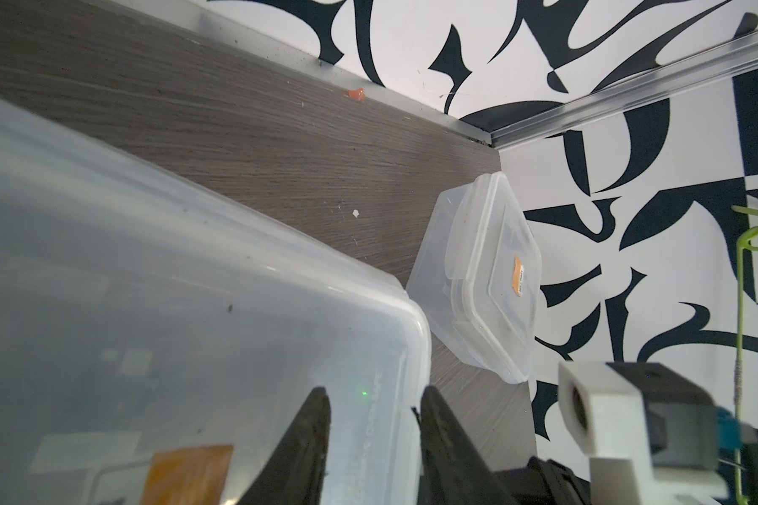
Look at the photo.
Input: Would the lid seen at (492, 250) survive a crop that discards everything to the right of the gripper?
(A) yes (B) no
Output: B
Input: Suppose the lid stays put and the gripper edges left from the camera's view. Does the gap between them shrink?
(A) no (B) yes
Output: A
